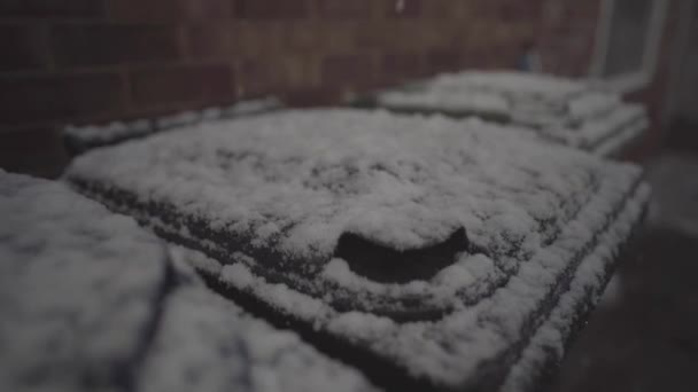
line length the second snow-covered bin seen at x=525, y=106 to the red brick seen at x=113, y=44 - 755 mm
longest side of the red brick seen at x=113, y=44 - 211 mm
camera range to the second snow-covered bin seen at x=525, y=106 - 1045 mm
